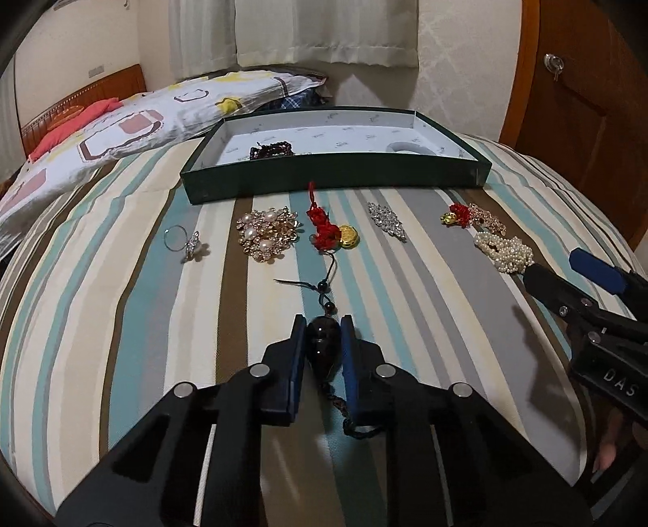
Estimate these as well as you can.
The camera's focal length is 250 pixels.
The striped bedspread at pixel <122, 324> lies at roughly 12.1 cm from the camera.
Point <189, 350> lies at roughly 11.5 cm from the camera.
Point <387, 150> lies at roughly 27.9 cm from the camera.
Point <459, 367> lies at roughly 11.1 cm from the camera.
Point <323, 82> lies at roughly 80.0 cm from the camera.
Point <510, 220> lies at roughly 20.6 cm from the camera.
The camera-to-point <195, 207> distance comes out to 20.8 cm.
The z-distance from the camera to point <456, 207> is 19.9 cm.
